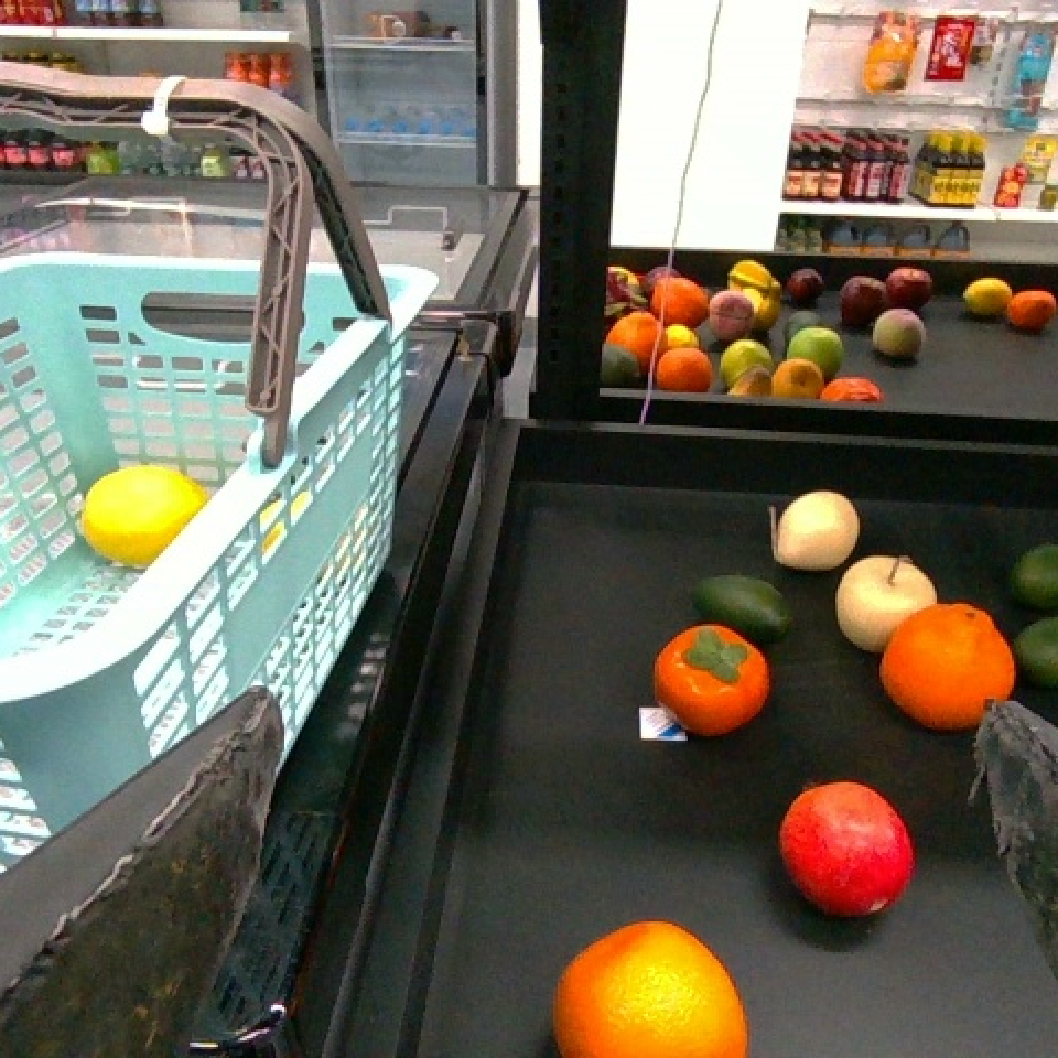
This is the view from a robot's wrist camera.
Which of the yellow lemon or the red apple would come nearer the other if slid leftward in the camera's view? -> the red apple
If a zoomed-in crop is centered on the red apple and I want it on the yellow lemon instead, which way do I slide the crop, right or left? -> left
